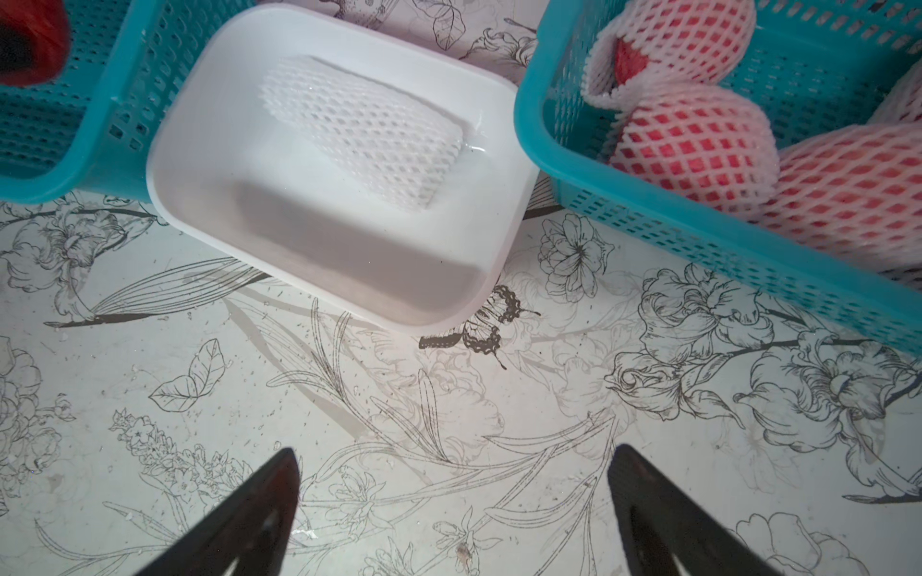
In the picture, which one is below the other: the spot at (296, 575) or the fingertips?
The spot at (296, 575) appears below the fingertips in the picture.

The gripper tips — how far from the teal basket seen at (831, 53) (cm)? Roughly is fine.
Distance is 39 cm.

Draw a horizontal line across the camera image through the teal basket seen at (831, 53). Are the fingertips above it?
No.

